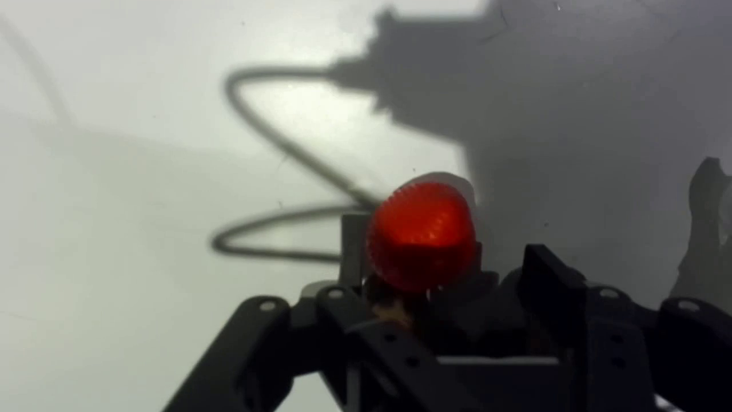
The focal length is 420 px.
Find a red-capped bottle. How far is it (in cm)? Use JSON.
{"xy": [424, 237], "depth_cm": 15.9}
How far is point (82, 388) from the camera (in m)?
0.242
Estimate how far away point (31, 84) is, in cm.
19.4
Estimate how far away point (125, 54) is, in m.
0.187
